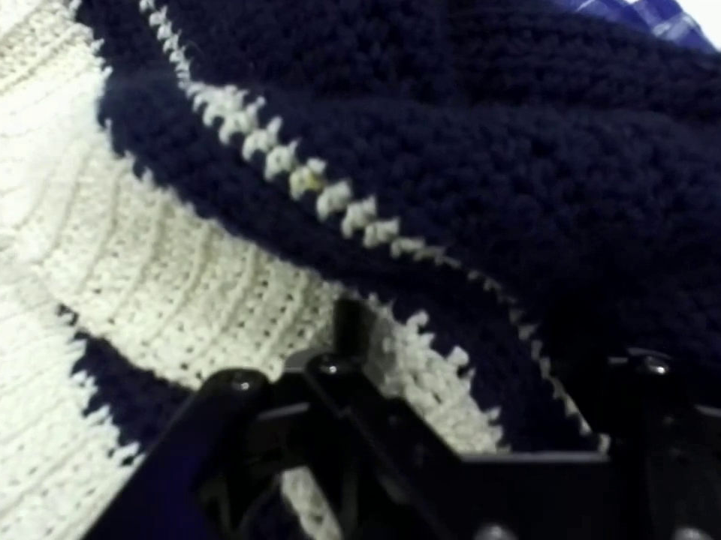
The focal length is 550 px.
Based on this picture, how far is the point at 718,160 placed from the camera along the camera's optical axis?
0.115 metres

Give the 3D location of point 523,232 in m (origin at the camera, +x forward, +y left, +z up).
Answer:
(0.113, -0.033, 0.008)

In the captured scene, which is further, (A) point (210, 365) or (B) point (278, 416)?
(A) point (210, 365)

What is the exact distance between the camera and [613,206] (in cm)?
11.1

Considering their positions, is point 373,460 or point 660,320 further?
point 660,320

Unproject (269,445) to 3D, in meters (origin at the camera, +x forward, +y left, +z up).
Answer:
(0.112, 0.019, -0.036)

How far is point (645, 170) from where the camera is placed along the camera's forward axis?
0.113 meters

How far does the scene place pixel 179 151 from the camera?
12.8 cm

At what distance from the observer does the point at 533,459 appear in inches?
3.80

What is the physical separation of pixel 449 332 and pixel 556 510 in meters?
0.046

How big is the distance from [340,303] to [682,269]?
0.077m

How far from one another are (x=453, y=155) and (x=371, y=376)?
5.5cm

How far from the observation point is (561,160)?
0.112 meters

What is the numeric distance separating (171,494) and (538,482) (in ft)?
0.191

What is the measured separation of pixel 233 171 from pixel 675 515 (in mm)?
102

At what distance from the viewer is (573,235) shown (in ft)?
0.377

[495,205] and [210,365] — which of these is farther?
[210,365]

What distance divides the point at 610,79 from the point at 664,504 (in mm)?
92

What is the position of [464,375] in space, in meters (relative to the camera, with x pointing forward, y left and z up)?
(0.123, -0.023, -0.024)

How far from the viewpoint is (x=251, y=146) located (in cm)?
11.9

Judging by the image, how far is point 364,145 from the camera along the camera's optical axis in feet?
0.370
